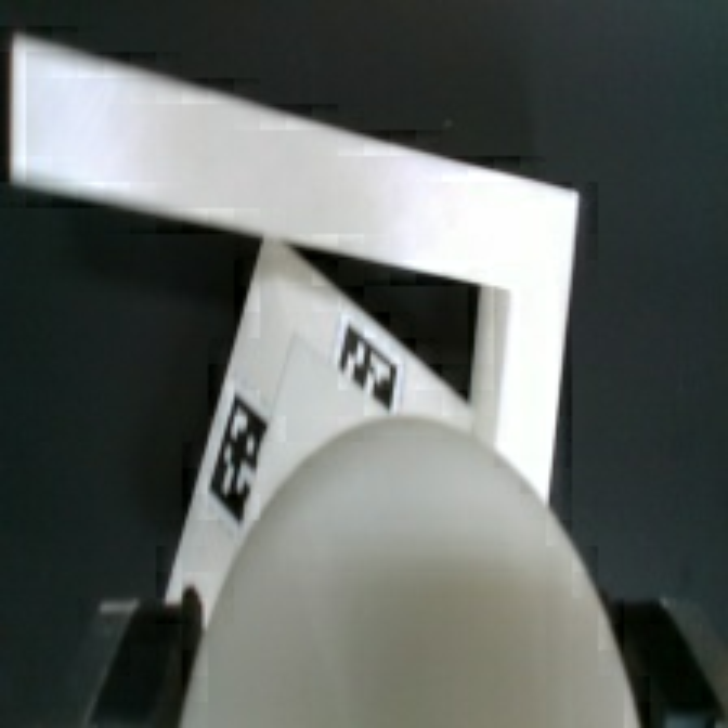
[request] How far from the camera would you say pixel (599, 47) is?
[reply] 7.5 inches
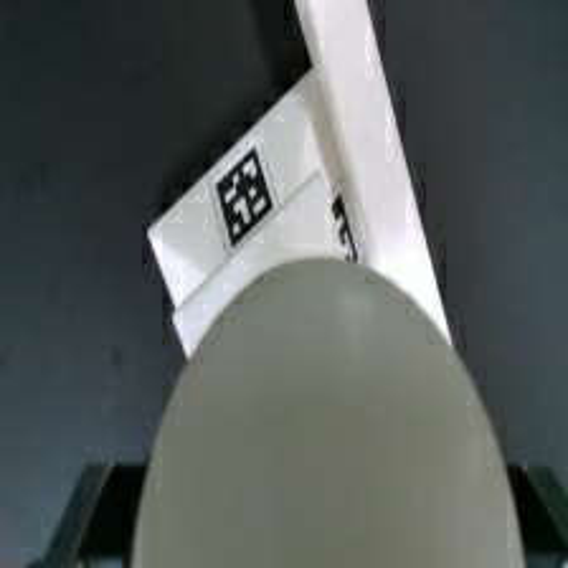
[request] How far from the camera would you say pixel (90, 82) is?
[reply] 7.0 inches
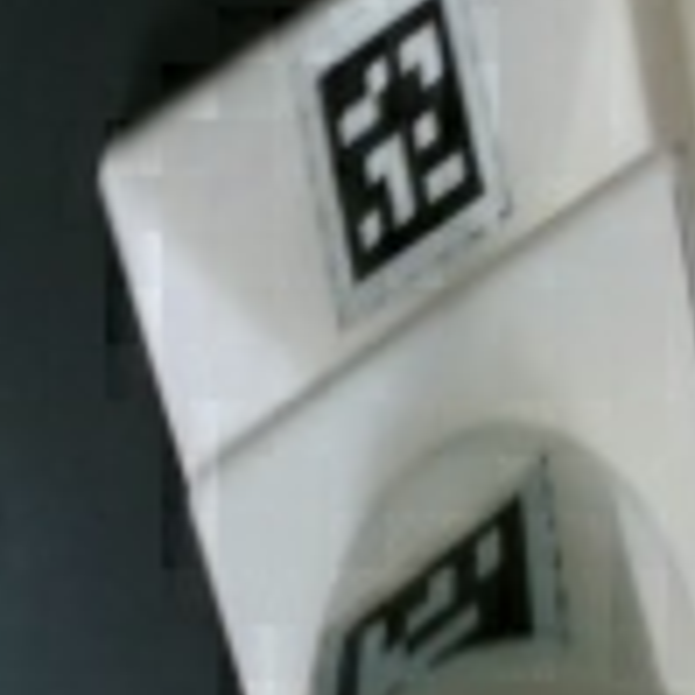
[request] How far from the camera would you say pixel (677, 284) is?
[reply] 4.7 inches
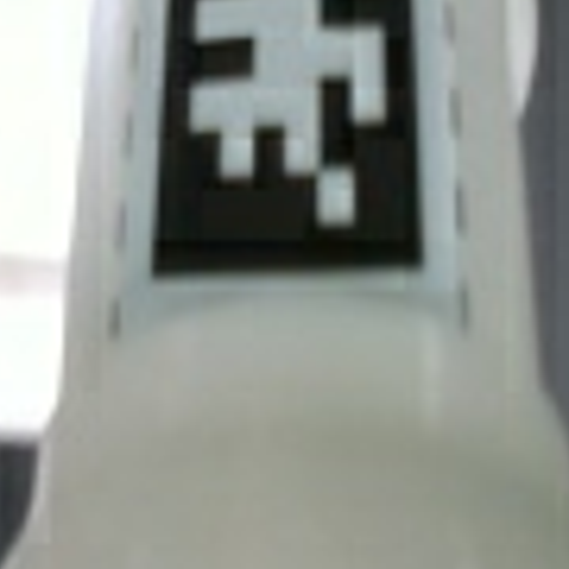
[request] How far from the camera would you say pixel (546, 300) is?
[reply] 11.8 inches
